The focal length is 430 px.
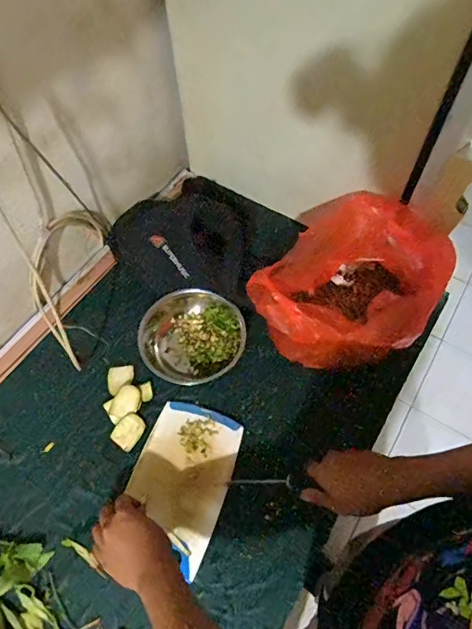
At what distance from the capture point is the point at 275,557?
24.70 inches

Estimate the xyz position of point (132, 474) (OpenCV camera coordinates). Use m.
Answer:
(-0.163, 0.252, 0.677)

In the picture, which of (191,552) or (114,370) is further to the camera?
(114,370)

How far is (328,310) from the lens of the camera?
2.059ft

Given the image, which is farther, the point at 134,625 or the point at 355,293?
the point at 355,293

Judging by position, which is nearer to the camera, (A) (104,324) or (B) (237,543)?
(B) (237,543)

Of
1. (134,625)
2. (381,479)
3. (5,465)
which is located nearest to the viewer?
(381,479)

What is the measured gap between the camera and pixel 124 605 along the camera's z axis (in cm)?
60.5

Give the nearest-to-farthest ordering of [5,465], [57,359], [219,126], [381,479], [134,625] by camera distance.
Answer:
[381,479]
[134,625]
[5,465]
[57,359]
[219,126]

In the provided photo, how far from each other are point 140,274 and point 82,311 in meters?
0.124

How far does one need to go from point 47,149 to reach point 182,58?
30.8cm

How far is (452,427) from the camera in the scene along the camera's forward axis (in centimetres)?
143.1

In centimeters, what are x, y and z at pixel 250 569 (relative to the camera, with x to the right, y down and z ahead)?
(2.1, 36.7, 62.0)

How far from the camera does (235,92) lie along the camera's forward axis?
2.675ft

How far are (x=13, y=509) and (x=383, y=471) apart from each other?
54.2cm

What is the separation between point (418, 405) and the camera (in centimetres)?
146.0

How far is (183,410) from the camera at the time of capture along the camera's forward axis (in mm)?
719

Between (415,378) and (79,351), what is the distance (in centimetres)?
123.0

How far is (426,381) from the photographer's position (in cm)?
145.7

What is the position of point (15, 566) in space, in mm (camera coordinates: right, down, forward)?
(-313, 357, 611)

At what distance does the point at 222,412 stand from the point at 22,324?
43.3 cm

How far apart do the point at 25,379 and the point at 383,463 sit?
597mm

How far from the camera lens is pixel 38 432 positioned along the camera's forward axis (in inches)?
28.15
